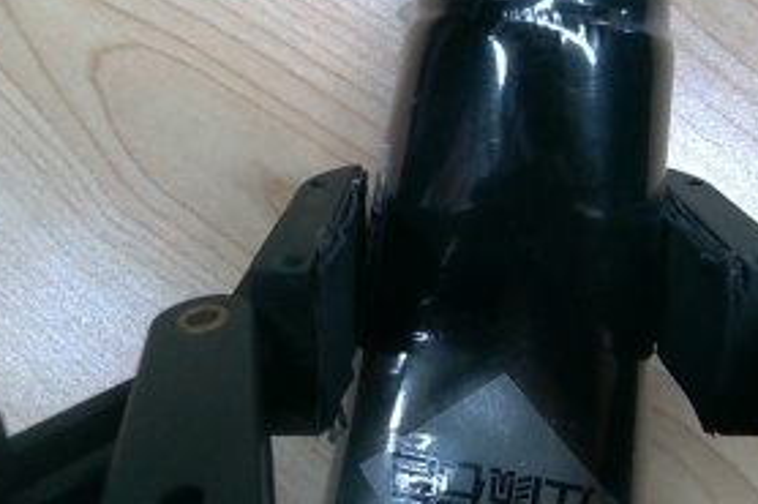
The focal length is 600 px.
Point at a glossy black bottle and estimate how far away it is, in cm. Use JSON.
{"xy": [508, 331], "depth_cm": 7.4}
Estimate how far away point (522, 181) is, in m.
0.074
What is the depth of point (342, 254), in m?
0.076
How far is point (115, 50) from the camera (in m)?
0.113
